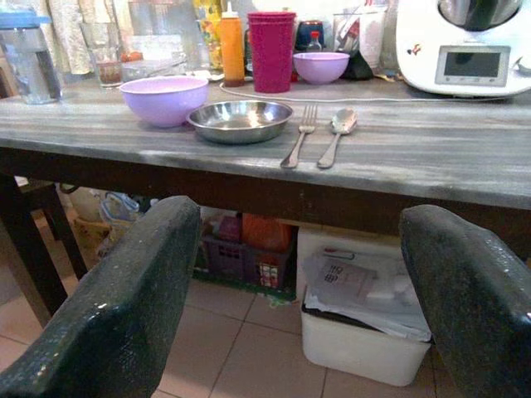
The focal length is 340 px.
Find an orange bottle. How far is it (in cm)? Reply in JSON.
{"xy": [231, 46], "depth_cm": 80.5}
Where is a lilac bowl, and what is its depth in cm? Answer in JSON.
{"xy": [164, 99], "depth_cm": 51.3}
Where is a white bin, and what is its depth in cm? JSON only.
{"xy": [364, 319], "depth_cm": 79.6}
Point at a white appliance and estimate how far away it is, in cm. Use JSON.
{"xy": [471, 46], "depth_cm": 66.3}
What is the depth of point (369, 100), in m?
0.684
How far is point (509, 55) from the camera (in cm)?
63.5
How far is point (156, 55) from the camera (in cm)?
106.1
